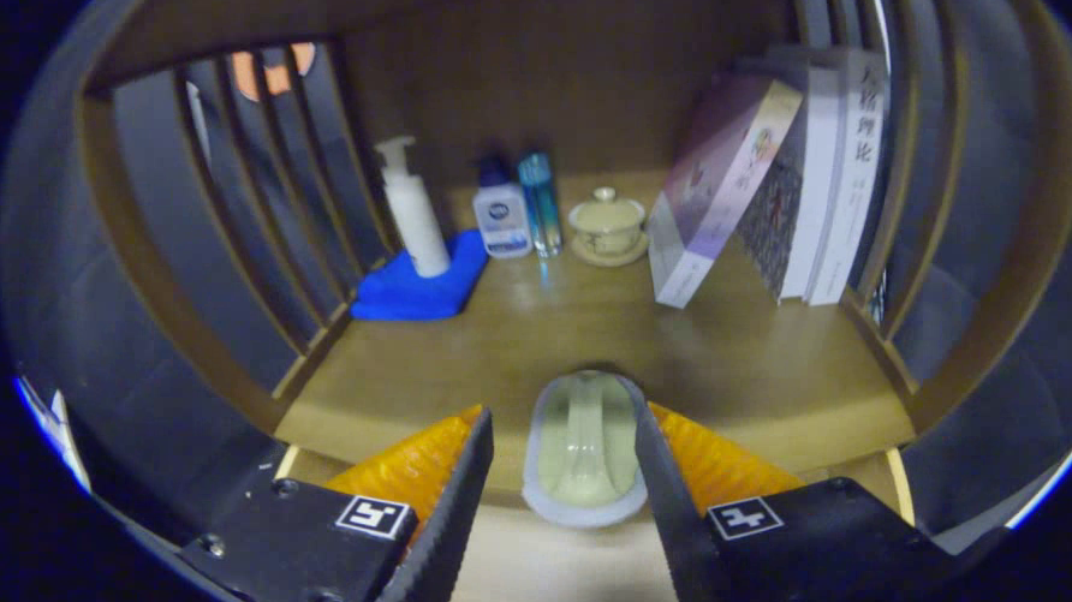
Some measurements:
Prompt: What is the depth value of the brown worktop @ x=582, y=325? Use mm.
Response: 350 millimetres

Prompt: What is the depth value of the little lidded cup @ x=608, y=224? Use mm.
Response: 394 millimetres

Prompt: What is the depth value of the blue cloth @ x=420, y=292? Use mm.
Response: 386 millimetres

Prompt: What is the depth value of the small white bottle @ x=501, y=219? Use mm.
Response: 438 millimetres

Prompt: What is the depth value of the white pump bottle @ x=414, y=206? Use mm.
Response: 390 millimetres

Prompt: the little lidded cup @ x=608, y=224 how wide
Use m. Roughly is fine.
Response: 0.08 metres

